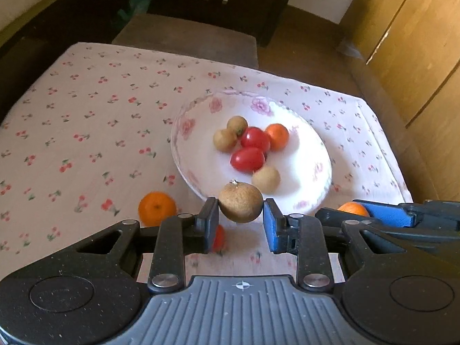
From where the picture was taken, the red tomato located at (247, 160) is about 11 inches away.
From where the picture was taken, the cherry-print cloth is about 9 inches away.
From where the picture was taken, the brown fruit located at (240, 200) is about 6 inches away.
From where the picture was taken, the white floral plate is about 12 inches away.
